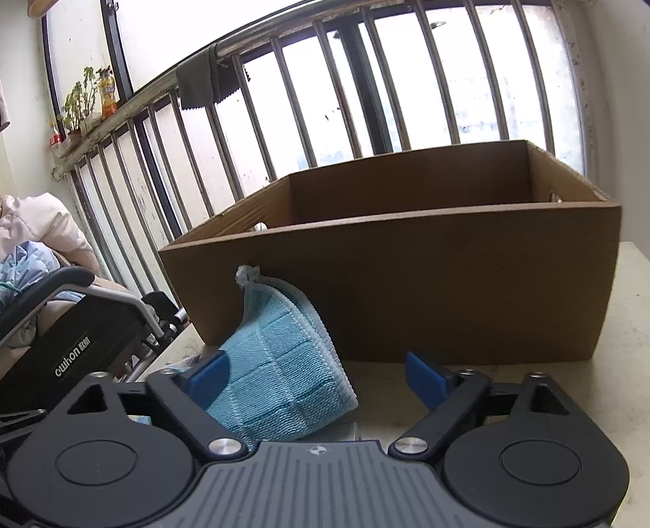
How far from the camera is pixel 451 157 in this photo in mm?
389

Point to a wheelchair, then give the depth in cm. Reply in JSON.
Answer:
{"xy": [78, 345], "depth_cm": 37.8}

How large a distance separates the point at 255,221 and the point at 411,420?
0.32 m

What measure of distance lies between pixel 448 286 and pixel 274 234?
119mm

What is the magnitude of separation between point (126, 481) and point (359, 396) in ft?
0.63

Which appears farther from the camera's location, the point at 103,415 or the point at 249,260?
the point at 249,260

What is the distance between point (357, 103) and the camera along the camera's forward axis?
29.18 inches

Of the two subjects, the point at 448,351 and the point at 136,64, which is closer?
the point at 448,351

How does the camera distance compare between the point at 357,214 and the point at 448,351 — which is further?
the point at 357,214

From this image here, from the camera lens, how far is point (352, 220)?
0.19 m

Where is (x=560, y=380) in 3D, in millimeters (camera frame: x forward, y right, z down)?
(162, 161, 77)

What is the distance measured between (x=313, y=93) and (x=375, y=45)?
209 mm

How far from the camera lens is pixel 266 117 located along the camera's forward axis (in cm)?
78.8

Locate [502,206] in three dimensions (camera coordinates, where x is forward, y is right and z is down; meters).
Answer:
(0.152, 0.097, -0.032)

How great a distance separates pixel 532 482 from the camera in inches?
1.53

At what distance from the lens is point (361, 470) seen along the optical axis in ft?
0.16

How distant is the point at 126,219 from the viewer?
3.537 feet

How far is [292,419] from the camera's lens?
149mm
